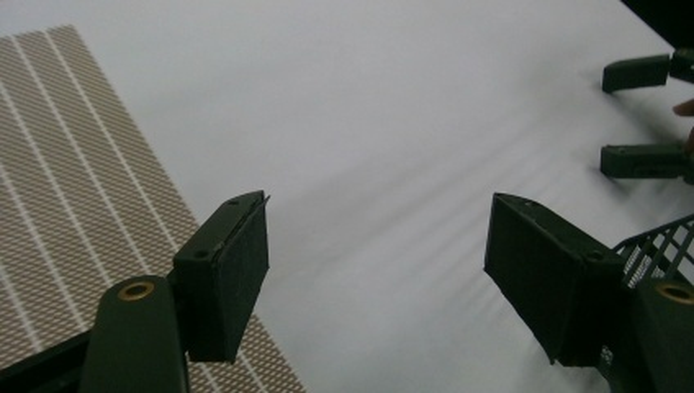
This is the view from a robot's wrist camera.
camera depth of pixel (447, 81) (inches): 9.5
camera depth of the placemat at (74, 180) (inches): 5.7
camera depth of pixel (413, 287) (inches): 6.6
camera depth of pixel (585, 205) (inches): 8.9
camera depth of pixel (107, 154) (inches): 6.0
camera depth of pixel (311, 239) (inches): 6.5
